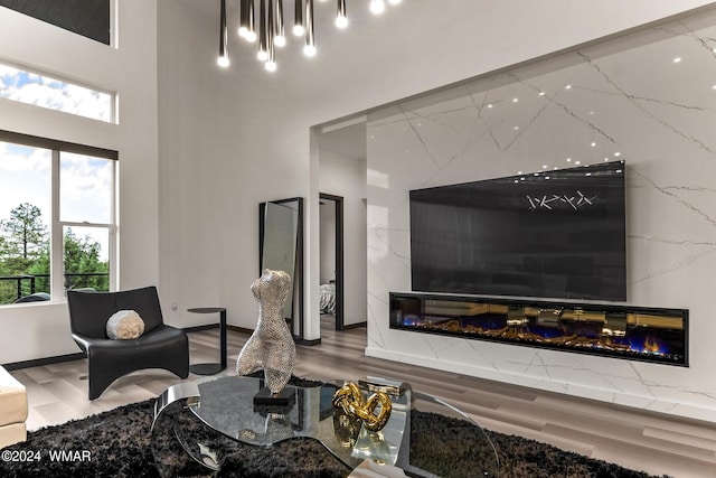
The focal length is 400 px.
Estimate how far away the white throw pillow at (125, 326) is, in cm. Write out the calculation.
Edge pixels: (105, 325), (144, 325)
True size ≈ 36.5 cm
Size in the image = 144 - 105 = 39 px
Depth = focal length · true size / size in the image = 400 · 36.5 / 39 = 374.4 cm
